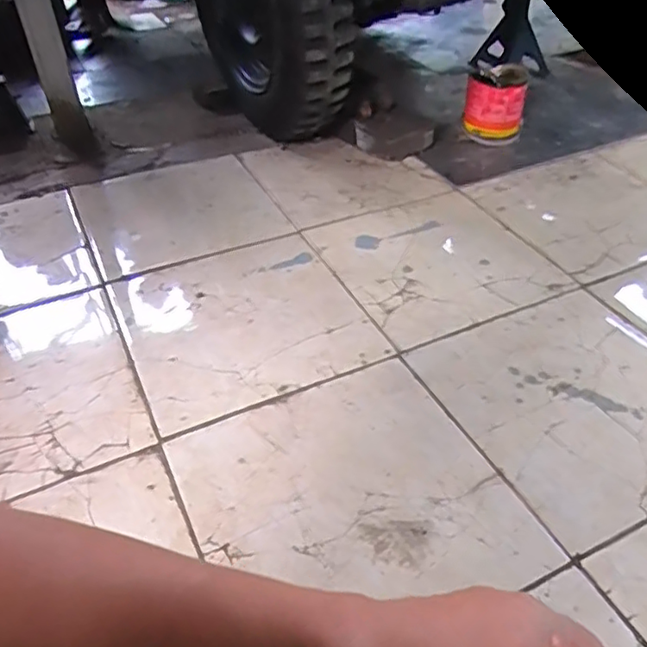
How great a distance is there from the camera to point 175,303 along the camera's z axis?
109.5 cm

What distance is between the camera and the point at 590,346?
100.4 cm

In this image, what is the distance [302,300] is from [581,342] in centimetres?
48.8

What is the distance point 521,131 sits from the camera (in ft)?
5.131

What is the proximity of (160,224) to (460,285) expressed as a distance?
61.3 cm

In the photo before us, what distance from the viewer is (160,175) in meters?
1.415

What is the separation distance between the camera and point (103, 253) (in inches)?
47.30

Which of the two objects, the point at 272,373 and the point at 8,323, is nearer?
the point at 272,373

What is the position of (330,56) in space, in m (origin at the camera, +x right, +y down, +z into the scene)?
(0.015, -0.551, 1.256)

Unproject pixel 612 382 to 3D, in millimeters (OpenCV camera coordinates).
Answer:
(453, 92, 951)

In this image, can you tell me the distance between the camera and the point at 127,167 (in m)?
1.443

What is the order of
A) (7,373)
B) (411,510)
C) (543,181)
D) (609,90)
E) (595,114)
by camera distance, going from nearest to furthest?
1. (411,510)
2. (7,373)
3. (543,181)
4. (595,114)
5. (609,90)

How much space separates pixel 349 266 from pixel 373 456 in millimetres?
440

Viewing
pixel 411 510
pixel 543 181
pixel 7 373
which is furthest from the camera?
pixel 543 181

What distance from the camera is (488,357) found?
0.991m

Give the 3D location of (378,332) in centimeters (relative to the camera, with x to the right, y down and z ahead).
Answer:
(9.4, 1.6, 104.3)

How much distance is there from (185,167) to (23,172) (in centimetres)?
38.8

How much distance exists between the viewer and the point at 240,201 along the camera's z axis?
4.291ft

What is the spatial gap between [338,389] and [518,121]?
3.179 ft

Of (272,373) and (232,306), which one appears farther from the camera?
(232,306)

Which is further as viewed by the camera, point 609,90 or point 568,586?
point 609,90

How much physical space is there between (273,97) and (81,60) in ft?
2.672

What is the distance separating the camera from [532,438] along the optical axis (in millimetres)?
874
